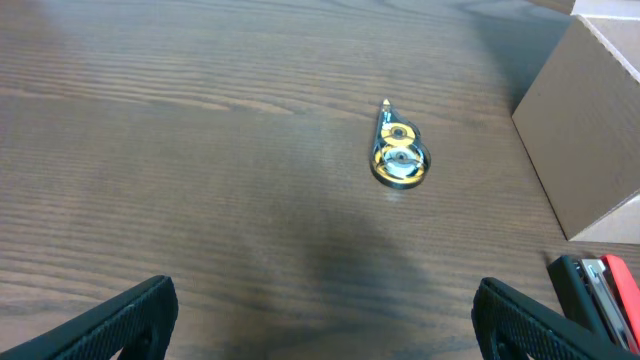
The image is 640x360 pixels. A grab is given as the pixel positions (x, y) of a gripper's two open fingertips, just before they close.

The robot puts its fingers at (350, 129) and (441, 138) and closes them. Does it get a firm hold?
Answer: Yes

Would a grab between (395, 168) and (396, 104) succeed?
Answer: No

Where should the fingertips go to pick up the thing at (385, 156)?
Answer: [[363, 135], [438, 150]]

